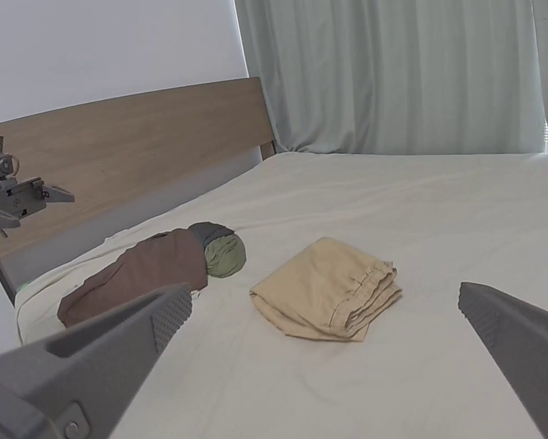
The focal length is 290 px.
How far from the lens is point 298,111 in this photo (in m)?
1.543

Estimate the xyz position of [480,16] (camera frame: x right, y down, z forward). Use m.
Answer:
(0.820, -0.775, 0.771)

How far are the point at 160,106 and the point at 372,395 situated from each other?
4.061ft

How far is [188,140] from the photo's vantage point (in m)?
1.298

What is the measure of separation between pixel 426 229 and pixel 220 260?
0.529 metres

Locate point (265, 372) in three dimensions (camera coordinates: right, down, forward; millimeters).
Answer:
(-19, 251, 470)

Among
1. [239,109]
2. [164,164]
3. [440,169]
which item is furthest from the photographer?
[239,109]

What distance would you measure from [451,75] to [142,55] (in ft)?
4.533

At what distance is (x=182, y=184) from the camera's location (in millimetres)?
1325

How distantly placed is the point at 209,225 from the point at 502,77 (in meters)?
1.263

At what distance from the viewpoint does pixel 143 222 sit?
1116 millimetres

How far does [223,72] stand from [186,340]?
136.2 centimetres

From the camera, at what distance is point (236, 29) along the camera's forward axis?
4.831ft

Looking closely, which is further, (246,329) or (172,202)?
(172,202)

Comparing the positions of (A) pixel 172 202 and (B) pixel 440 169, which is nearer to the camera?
(B) pixel 440 169

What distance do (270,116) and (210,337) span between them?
1360mm

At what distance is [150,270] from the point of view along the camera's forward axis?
71.1cm

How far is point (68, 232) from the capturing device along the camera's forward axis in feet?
3.181

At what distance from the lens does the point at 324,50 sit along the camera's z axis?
127.9 cm

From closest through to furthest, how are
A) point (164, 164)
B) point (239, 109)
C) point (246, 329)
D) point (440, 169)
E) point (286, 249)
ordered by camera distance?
point (246, 329) → point (286, 249) → point (440, 169) → point (164, 164) → point (239, 109)

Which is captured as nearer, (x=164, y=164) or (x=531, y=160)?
(x=531, y=160)

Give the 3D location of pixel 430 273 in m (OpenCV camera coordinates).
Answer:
(0.315, 0.124, 0.550)

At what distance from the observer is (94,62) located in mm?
959
